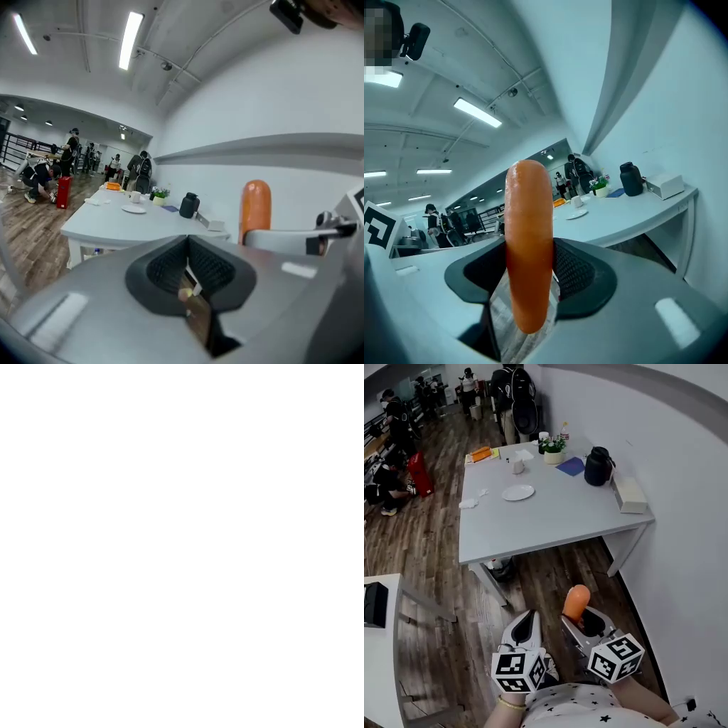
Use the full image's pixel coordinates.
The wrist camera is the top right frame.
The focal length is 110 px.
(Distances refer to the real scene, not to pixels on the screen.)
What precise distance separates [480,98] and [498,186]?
12.155 feet

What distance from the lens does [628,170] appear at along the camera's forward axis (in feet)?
2.054

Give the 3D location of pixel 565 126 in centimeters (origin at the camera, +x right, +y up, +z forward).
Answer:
(60.1, 160.5, 296.8)

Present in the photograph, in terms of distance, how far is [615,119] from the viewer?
88.0 cm

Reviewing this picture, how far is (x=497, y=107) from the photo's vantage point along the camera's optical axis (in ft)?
6.723

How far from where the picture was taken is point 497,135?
3286mm

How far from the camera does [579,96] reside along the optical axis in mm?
989

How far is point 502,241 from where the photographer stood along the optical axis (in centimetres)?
8.0

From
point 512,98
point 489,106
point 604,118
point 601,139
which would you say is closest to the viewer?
point 604,118

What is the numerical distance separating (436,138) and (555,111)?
3.489 metres

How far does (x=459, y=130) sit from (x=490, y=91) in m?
1.471

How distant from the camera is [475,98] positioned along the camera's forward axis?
163.1 centimetres

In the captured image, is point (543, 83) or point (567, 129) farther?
point (567, 129)

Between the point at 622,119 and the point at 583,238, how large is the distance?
0.980 metres

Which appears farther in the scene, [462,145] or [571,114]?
[462,145]

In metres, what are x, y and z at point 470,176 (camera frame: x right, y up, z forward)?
(-3.174, 0.268, 3.851)

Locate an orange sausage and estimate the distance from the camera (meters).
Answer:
(529, 245), 0.078 meters

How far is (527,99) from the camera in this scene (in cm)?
232.4
